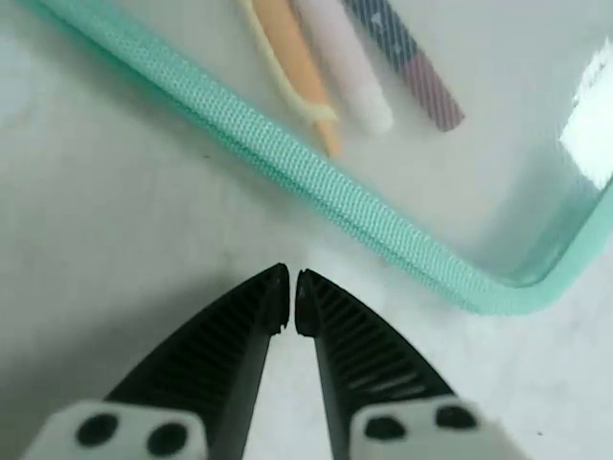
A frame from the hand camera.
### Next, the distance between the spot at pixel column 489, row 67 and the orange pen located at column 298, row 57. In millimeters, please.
75

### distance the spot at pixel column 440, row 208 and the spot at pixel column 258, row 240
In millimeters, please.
71

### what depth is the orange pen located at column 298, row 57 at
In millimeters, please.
157

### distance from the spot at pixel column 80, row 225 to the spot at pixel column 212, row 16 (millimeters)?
81

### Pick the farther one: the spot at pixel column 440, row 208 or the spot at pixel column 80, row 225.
spot at pixel column 440, row 208

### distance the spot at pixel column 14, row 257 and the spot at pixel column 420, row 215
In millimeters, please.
137

